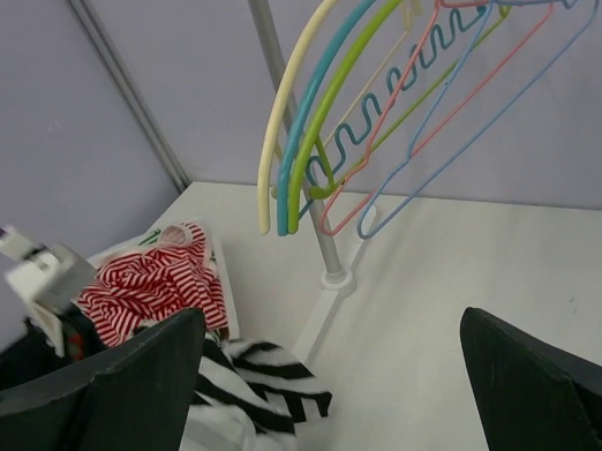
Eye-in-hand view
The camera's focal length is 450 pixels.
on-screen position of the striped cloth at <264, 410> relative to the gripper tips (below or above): below
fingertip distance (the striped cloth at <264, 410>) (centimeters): 32.2
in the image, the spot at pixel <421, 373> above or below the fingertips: below
